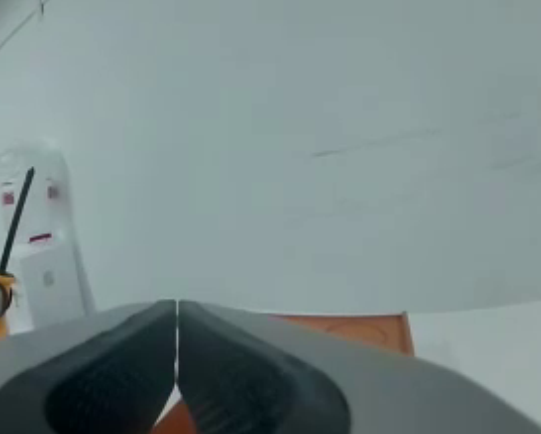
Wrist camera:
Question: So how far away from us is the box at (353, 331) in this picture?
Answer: 423 mm

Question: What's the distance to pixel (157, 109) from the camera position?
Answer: 884 mm

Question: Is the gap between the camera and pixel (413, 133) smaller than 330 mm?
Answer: No

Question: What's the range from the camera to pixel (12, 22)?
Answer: 1059 mm

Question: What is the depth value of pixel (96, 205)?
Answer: 1057 mm

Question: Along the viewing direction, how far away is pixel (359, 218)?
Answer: 778 mm

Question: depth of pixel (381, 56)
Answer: 676 mm

